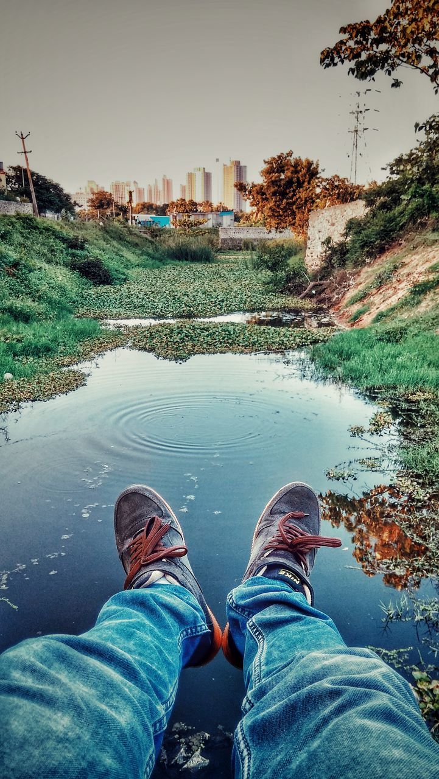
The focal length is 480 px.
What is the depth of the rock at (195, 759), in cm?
124.8
